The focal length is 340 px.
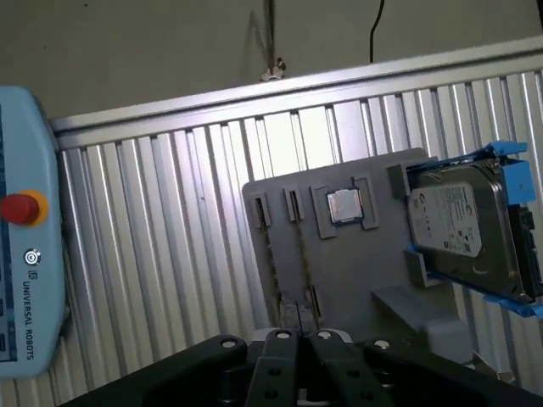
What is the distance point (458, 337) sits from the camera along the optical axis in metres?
0.230

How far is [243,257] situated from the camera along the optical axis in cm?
37.3

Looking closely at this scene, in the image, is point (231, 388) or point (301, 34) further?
point (301, 34)

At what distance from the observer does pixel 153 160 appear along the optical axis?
1.219 ft

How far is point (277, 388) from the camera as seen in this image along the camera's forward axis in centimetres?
7.8

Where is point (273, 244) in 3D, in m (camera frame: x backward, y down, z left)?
(-0.365, 0.041, -0.002)

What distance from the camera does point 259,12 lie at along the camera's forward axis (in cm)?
116.0

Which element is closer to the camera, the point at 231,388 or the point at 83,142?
the point at 231,388

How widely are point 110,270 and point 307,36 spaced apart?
1.075m

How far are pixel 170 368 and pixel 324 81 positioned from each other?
0.344 meters

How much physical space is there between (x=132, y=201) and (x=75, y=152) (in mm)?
84

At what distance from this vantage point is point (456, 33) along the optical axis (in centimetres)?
112.9

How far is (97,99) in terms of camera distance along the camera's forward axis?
1.164m

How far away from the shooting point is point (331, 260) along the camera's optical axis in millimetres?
365

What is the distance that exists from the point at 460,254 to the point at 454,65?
0.226m

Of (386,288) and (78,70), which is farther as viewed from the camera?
(78,70)

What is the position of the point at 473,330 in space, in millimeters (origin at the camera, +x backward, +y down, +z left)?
(-375, 139, -228)

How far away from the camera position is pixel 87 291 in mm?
371

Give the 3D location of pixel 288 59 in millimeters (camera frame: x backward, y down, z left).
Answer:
(-1154, -509, -56)

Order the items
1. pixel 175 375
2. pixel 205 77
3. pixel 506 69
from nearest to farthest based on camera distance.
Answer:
pixel 175 375
pixel 506 69
pixel 205 77

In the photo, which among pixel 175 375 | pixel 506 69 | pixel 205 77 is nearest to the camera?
pixel 175 375

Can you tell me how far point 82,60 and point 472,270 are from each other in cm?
134.7

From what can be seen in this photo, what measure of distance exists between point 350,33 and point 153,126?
40.52 inches
